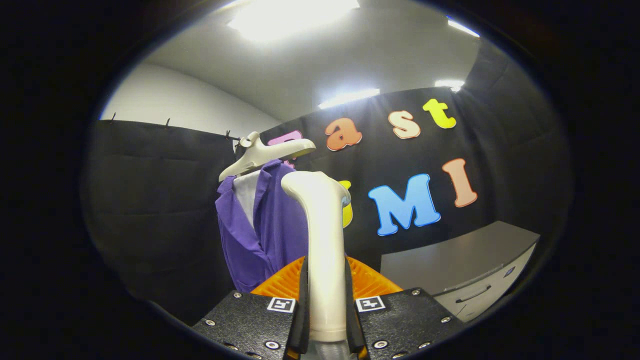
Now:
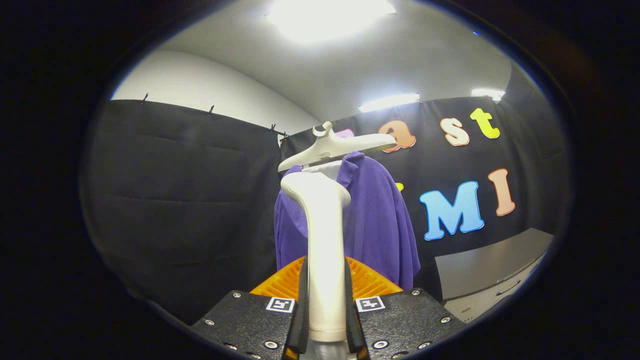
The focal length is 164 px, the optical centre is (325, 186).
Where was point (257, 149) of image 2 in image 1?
[212, 157]
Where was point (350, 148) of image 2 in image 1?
[271, 156]
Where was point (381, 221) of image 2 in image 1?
[295, 224]
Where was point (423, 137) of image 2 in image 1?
[369, 132]
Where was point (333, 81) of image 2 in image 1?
[290, 81]
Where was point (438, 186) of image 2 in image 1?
[386, 181]
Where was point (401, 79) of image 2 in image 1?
[359, 75]
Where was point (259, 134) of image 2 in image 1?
[214, 142]
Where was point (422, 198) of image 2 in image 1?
[370, 194]
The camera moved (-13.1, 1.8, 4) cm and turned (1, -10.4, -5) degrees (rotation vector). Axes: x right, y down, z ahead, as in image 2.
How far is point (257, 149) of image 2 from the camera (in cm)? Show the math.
Same point in image 1: (212, 157)
Lens distortion: too large to triangulate
Estimated depth ≈ 114.6 cm
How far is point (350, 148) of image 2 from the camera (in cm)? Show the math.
Same point in image 1: (271, 156)
Lens distortion: too large to triangulate
Estimated depth ≈ 43.1 cm
